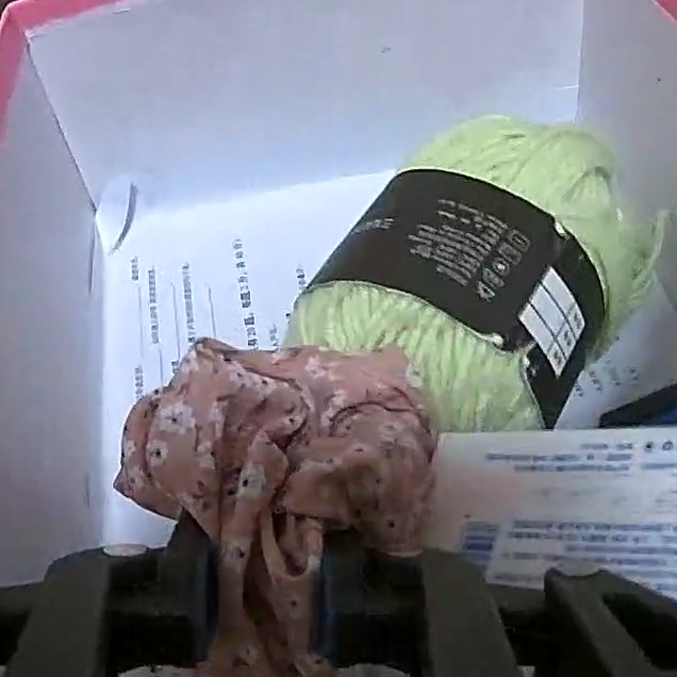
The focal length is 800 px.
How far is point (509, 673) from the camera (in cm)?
6.9
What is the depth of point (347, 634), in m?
0.10
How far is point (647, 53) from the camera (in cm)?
21.8
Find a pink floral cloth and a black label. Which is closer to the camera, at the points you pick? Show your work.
Pink floral cloth: pixel (280, 447), depth ≈ 13.5 cm
Black label: pixel (451, 241), depth ≈ 18.9 cm
Compare the depths: 13.5 < 18.9
Answer: pink floral cloth
